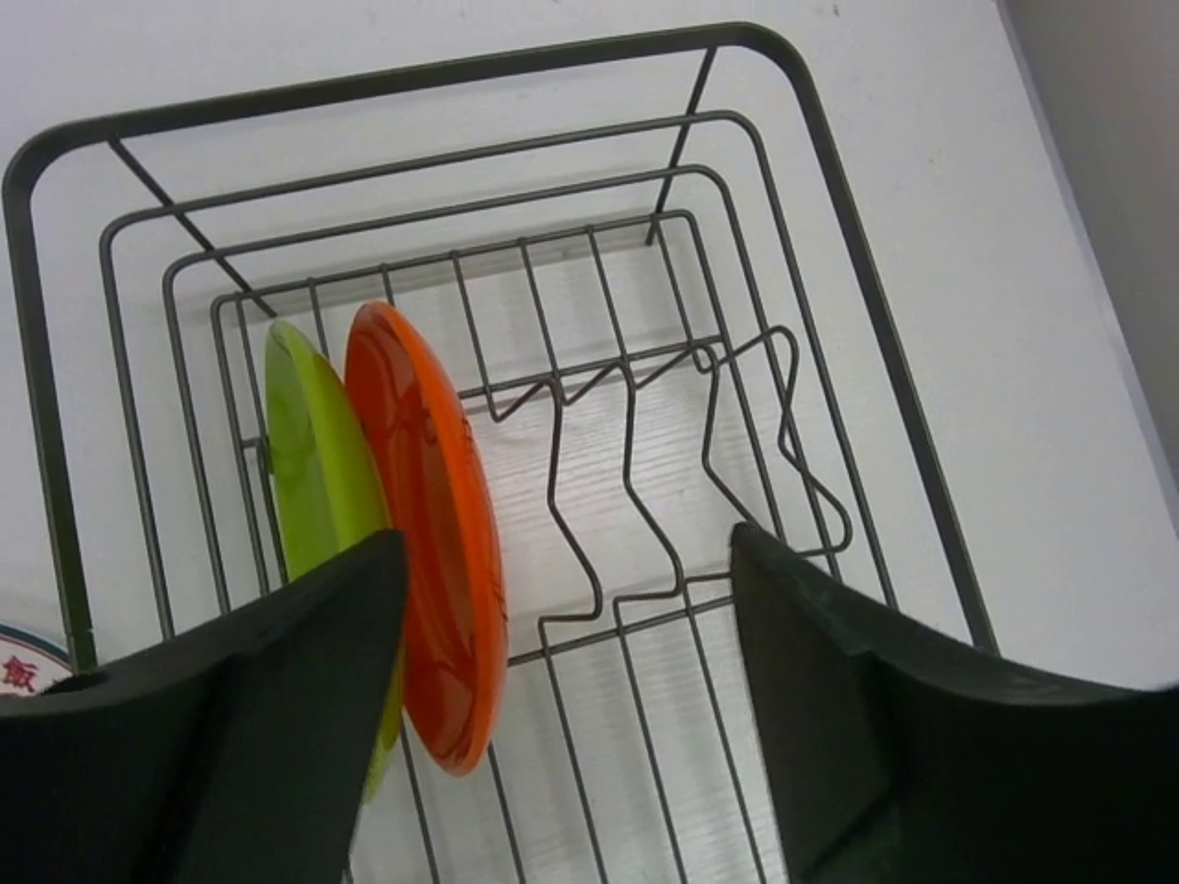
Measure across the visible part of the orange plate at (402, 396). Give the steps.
Actual size ≈ 12.9 cm
Opposite edges: (394, 308), (476, 763)
Size in the image = √((476 − 394)² + (763 − 308)²) = 462 px
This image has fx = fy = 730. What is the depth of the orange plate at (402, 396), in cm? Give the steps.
Depth = focal length × actual size / size in the image = 730 × 12.9 / 462 = 20.4 cm
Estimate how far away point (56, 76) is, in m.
0.326
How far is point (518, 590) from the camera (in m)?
0.311
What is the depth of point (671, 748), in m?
0.308
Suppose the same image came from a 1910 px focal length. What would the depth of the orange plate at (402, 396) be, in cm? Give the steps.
Depth = focal length × actual size / size in the image = 1910 × 12.9 / 462 = 53.3 cm
